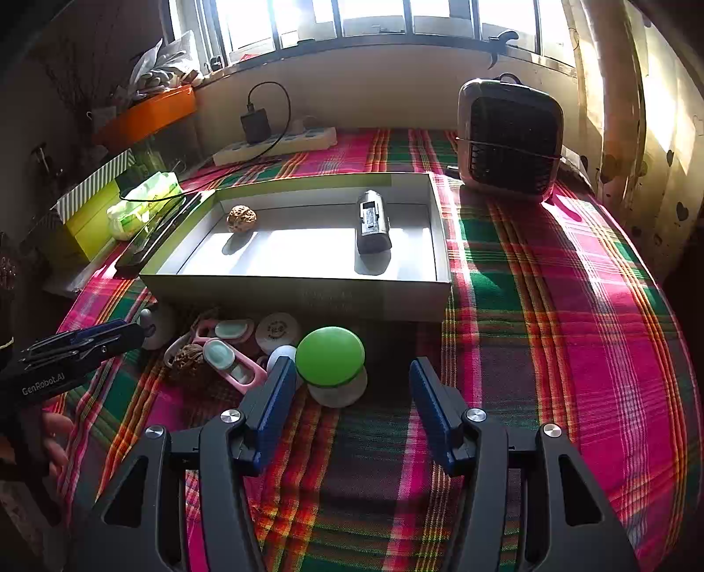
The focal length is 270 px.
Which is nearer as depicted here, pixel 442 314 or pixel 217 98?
pixel 442 314

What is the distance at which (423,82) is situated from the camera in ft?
1.327

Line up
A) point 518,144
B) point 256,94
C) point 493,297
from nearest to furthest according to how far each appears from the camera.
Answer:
1. point 493,297
2. point 518,144
3. point 256,94

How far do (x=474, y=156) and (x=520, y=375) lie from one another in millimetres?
224

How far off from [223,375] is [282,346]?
0.038 meters

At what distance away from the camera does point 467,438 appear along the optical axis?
0.229 feet

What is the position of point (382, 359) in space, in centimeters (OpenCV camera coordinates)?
(1.9, 3.7, 15.4)

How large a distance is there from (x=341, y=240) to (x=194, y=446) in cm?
19.5

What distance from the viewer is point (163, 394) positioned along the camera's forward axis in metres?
0.148

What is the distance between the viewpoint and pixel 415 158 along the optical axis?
35.9 centimetres

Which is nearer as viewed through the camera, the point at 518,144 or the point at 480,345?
the point at 480,345

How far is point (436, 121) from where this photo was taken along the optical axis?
463 mm

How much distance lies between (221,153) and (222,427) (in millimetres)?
564

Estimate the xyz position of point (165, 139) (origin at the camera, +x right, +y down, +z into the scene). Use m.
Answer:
(-0.417, -0.352, 0.428)

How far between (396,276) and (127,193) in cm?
50.0

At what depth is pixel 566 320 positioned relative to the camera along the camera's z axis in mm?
149

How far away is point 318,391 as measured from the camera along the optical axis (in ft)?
0.440

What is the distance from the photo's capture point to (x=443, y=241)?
16.3 cm

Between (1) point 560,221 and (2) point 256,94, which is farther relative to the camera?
(2) point 256,94

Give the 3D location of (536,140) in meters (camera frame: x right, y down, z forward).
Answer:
(0.187, -0.155, 0.190)

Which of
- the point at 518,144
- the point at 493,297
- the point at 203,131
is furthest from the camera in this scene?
the point at 203,131

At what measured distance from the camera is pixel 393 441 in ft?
0.398

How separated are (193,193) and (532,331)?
45.5 cm
